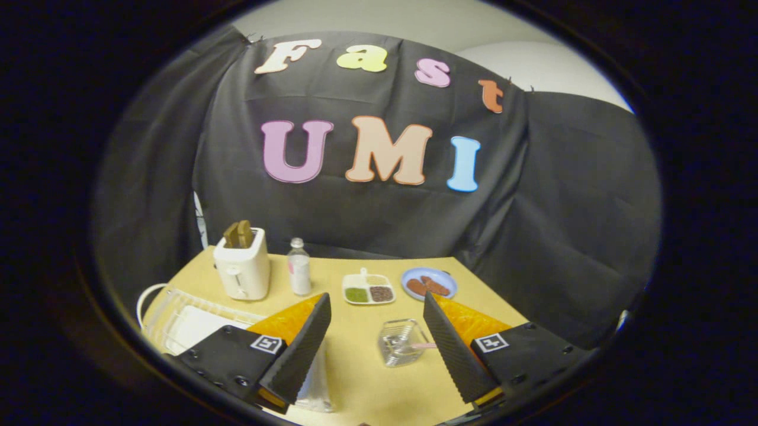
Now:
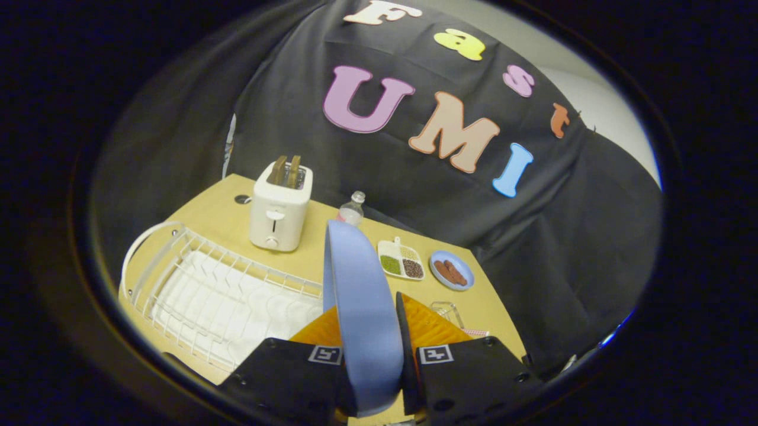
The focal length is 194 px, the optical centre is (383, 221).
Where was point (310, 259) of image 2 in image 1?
[278, 303]
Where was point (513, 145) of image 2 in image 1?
[453, 140]
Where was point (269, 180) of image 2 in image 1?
[225, 245]
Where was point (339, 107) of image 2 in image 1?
[276, 163]
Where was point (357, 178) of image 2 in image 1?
[314, 224]
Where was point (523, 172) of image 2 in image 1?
[476, 161]
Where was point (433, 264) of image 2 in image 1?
[406, 283]
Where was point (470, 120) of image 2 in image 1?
[397, 133]
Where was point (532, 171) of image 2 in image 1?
[485, 157]
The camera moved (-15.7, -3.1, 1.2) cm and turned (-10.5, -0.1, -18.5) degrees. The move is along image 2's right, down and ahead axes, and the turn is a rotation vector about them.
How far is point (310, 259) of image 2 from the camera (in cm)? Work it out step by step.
Match in image 1: (278, 303)
Lens distortion: too large to triangulate
Depth ≈ 45.7 cm
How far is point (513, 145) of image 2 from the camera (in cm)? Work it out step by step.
Match in image 1: (453, 140)
Lens distortion: too large to triangulate
Depth ≈ 73.1 cm
